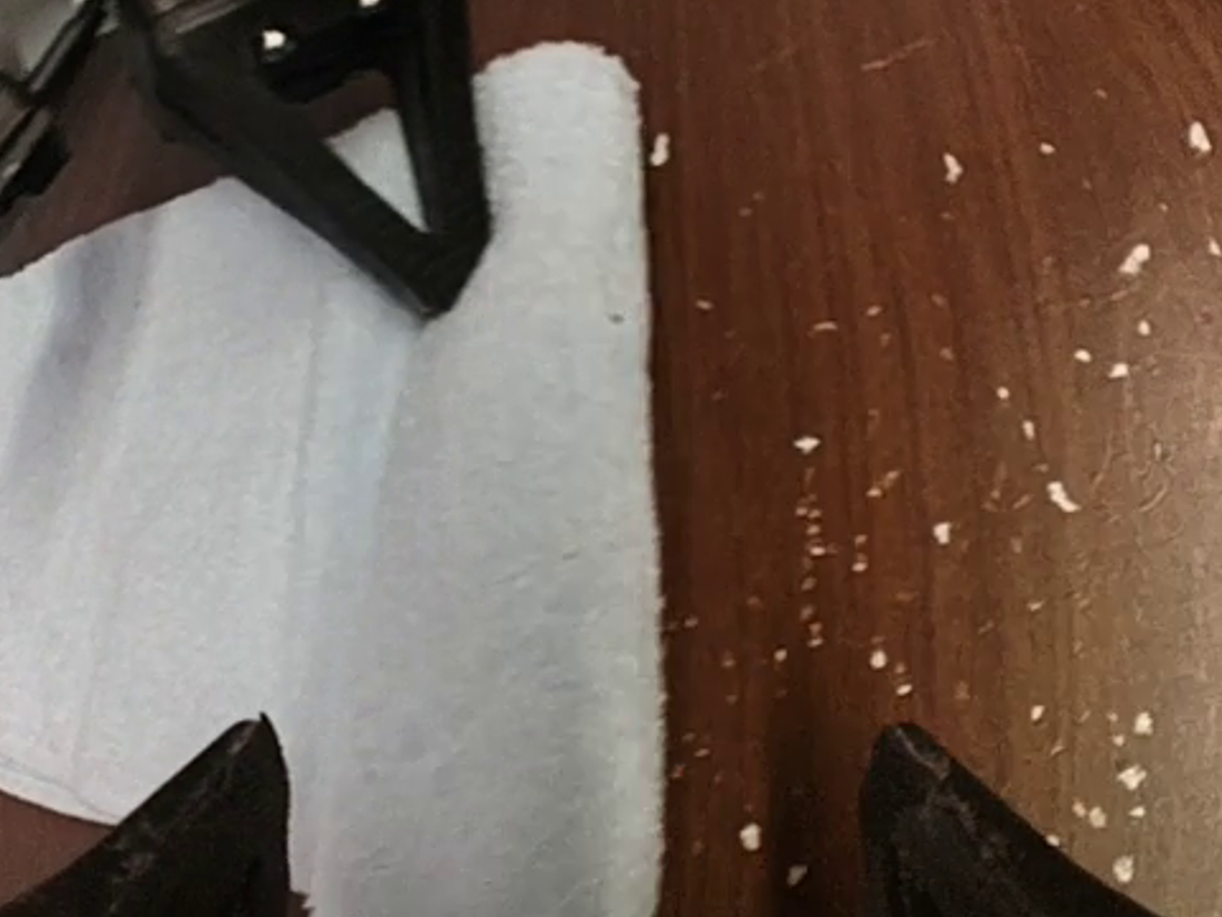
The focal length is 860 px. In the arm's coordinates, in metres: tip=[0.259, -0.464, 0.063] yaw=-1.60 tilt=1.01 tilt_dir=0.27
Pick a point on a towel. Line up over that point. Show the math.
Towel: at (245, 492)
Where the gripper would land: (655, 777)
Error right in the image ≈ -0.095 m
Error up in the image ≈ 0.058 m
Image right, in the arm's axes = (cos(yaw), sin(yaw)) = (cos(-1.60), sin(-1.60)) = (-0.029, -1.000)
Image up, in the arm's axes = (-sin(yaw), cos(yaw)) = (1.000, -0.029)
Move = error right × image right + error up × image up = -0.095 × (-0.029, -1.000) + 0.058 × (1.000, -0.029) = (0.061, 0.093) m
Target = tip + move = (0.259, -0.464) + (0.061, 0.093) = (0.320, -0.371) m
Length of the move = √(0.061² + 0.093²) = 0.111 m
Already lined up (within 0.02 m)? 0.111 ≥ 0.02, so no
